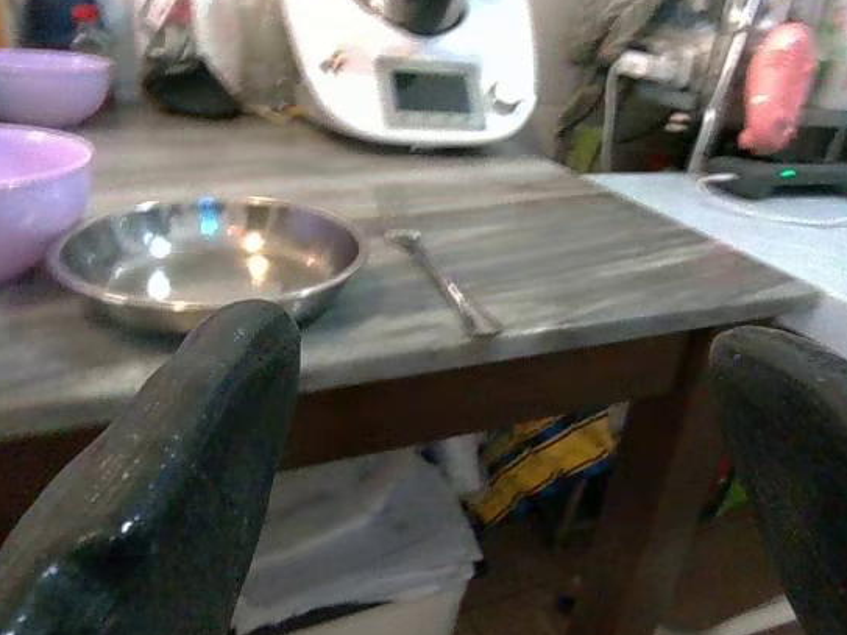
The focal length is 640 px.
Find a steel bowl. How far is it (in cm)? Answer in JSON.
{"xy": [200, 258], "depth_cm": 35.9}
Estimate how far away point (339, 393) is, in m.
0.320
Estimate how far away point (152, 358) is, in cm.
28.3
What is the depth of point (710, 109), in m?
0.762
